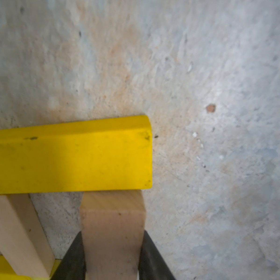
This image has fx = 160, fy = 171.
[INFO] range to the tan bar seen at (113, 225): 70 millimetres
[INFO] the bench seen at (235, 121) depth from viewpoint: 75 millimetres
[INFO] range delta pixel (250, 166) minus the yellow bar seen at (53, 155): 25 millimetres
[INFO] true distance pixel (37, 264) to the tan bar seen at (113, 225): 86 millimetres
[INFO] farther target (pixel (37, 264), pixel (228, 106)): pixel (37, 264)
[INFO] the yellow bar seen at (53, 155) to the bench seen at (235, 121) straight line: 79 millimetres
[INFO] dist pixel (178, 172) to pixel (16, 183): 81 millimetres
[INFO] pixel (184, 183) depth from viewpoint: 88 millimetres
